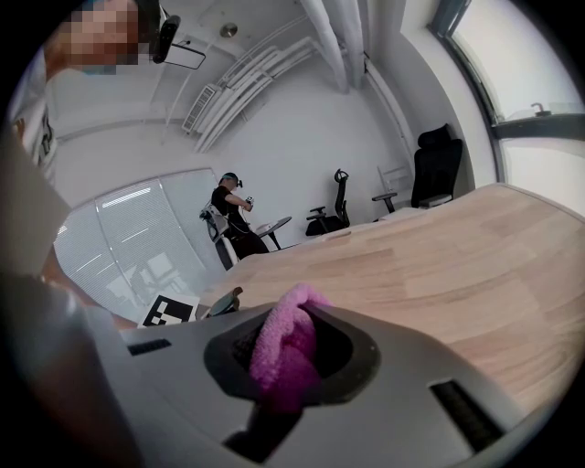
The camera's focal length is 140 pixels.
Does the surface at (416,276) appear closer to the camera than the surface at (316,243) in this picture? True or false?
true
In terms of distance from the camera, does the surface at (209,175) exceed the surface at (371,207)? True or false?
true
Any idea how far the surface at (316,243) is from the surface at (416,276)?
0.38 m
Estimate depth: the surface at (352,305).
0.21 m
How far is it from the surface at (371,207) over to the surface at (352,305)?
1.94 m
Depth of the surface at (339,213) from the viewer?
1.73 m
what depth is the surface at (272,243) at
2.85 m
